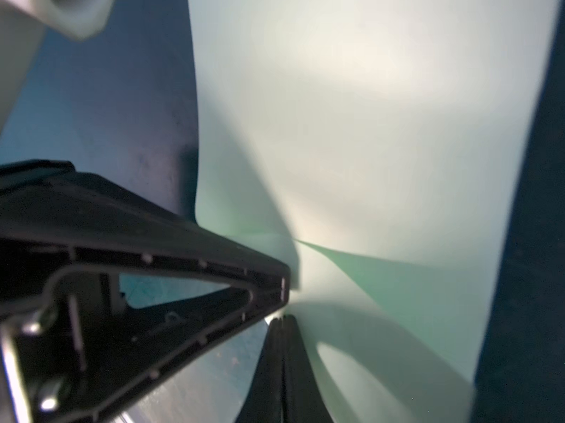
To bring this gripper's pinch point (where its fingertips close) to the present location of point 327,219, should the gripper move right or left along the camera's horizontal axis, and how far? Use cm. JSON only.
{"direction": "right", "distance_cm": 1.8}

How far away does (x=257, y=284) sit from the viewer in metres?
0.083

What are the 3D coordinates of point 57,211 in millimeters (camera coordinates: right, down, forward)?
(-55, 0, 57)

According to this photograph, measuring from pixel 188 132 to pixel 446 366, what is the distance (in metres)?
0.119

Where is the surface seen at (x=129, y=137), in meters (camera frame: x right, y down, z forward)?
(-0.082, -0.038, 0.123)

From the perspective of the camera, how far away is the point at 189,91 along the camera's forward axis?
0.310 feet

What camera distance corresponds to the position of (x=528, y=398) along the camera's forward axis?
0.065 metres

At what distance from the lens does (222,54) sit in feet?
0.268

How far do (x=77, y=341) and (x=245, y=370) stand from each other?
0.079m

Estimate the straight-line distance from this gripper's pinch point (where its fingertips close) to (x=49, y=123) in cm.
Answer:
21.3

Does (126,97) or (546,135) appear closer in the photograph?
(546,135)

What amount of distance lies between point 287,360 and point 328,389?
0.037m

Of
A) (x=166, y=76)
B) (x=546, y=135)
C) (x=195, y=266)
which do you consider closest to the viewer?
(x=546, y=135)

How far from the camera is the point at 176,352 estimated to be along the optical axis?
0.251ft

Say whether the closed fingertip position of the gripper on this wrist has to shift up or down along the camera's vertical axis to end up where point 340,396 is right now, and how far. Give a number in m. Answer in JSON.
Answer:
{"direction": "down", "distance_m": 0.022}

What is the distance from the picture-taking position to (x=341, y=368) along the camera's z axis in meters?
0.092

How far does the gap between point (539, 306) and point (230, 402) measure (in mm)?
141

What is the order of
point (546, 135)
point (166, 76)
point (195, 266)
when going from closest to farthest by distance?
point (546, 135) → point (195, 266) → point (166, 76)

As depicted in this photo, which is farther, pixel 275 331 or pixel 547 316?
pixel 275 331

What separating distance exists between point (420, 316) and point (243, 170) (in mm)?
73

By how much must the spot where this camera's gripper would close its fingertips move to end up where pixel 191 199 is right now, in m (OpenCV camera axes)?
(-0.040, -0.050, 0.014)

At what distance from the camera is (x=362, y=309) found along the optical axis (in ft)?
0.268

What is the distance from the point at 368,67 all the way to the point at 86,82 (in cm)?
15.8

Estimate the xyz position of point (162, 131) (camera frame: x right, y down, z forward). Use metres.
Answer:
(-0.056, -0.036, 0.109)

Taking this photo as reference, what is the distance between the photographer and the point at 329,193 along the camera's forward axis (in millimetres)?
76

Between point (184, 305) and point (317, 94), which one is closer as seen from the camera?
point (317, 94)

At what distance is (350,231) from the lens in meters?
0.077
